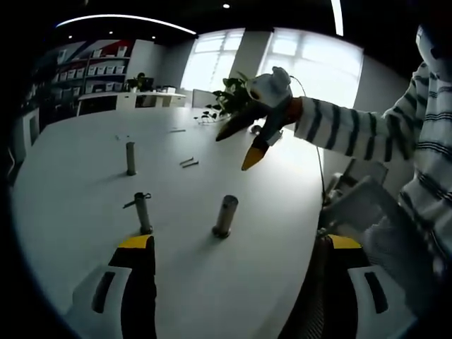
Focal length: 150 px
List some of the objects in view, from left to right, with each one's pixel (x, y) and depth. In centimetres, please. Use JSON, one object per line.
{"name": "green potted plant", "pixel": [133, 83], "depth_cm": 201.9}
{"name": "gray chair", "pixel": [201, 99], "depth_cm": 156.9}
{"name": "green potted plant", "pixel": [235, 99], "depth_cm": 79.4}

